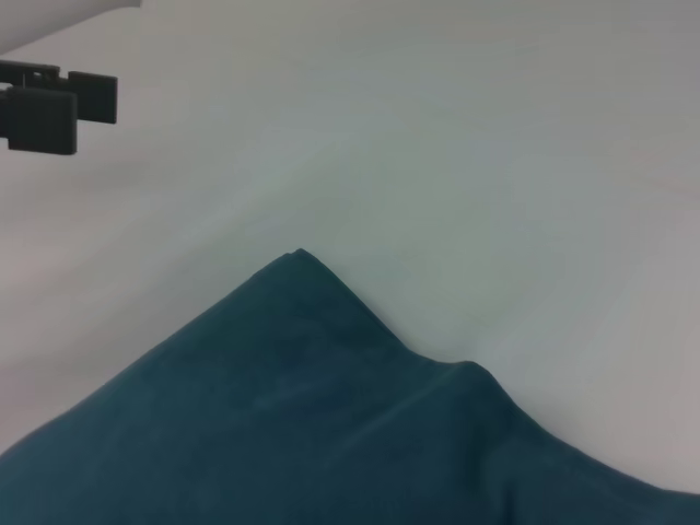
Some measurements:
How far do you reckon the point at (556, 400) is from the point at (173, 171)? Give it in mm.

275 mm

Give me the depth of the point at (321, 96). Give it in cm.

46.5 cm

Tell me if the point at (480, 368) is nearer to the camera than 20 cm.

no

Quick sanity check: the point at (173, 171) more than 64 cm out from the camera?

no

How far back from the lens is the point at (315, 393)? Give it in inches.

10.5 in

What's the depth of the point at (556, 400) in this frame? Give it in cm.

25.1 cm

